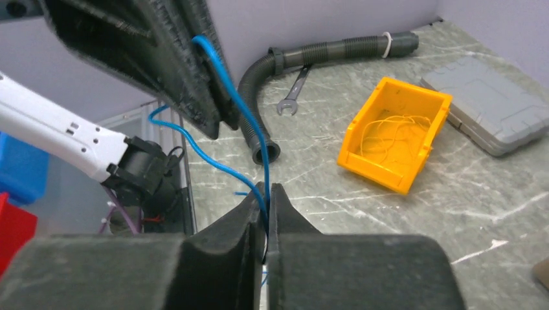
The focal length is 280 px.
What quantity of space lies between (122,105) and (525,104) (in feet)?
2.681

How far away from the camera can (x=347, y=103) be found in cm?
59.2

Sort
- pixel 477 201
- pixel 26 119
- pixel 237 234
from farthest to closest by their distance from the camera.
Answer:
pixel 477 201, pixel 26 119, pixel 237 234

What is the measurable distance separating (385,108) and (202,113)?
1.671ft

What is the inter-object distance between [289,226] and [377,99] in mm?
462

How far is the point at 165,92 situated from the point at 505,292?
46.2 centimetres

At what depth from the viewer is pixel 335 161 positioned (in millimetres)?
513

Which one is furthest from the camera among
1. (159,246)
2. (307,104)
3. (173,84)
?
(307,104)

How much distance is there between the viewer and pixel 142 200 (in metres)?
0.421

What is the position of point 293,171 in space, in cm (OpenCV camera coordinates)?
(2.6, 3.2, 51.4)

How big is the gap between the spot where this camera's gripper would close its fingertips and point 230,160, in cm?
41.3

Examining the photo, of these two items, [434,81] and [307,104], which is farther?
[307,104]

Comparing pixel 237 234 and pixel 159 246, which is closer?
pixel 159 246

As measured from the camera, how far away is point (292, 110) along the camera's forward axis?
60.1cm

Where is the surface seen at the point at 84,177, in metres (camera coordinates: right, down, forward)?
(-0.405, 0.050, 0.577)

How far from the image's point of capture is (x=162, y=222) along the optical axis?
1.590 feet

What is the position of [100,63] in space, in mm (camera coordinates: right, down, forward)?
(-70, -35, 108)

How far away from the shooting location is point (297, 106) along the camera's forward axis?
60.8cm

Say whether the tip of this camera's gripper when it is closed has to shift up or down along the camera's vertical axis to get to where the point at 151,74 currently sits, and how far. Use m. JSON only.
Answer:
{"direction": "up", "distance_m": 0.049}

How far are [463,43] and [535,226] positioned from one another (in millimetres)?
442

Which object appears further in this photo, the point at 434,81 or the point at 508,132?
the point at 434,81

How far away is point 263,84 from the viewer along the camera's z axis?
2.190 ft

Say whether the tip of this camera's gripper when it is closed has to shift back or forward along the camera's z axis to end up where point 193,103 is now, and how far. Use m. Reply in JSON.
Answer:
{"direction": "back", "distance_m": 0.052}

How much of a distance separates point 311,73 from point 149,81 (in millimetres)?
593

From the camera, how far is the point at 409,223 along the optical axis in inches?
16.78

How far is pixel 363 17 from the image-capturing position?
68.5cm

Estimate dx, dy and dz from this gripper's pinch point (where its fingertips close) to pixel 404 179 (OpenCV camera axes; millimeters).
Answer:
(194, 21, 271)
